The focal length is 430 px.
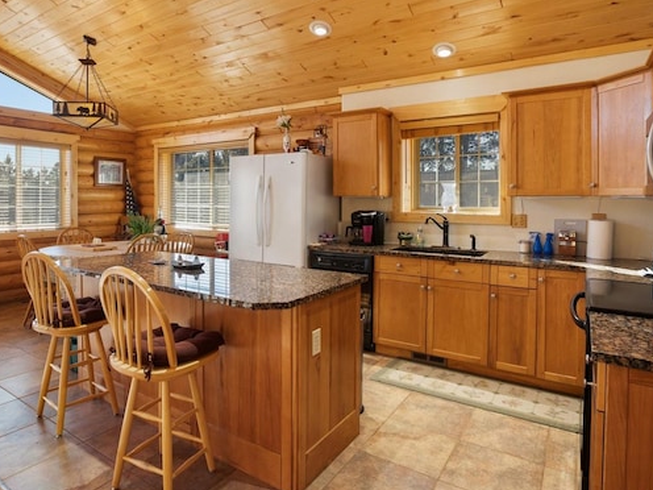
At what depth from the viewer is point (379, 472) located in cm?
219

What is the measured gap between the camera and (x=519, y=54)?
3500mm

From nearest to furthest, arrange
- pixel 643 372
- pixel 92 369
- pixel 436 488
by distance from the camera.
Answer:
1. pixel 643 372
2. pixel 436 488
3. pixel 92 369

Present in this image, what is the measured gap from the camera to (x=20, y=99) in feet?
17.5

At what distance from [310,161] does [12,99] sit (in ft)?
13.7

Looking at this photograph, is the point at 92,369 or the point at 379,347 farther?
the point at 379,347

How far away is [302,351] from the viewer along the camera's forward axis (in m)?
1.95

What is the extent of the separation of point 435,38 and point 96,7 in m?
3.10

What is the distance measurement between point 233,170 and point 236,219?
52 centimetres

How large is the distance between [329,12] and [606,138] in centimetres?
227

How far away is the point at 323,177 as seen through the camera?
431 cm

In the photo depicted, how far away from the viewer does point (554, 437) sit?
2538 mm

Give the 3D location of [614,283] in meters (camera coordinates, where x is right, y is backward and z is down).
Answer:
(1.51, -2.30, 0.20)

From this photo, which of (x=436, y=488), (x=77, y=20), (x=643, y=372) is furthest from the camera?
(x=77, y=20)

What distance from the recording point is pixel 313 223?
420 centimetres

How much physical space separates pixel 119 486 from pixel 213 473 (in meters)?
0.43

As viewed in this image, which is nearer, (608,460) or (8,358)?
(608,460)

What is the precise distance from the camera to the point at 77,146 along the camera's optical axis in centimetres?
596

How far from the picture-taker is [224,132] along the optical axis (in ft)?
18.6

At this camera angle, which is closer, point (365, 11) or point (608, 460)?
point (608, 460)

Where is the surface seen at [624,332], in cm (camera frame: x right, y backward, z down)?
(96, -143, 28)

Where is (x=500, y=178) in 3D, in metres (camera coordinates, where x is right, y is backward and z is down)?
(1.53, -3.79, -0.59)

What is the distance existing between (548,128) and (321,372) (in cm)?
253
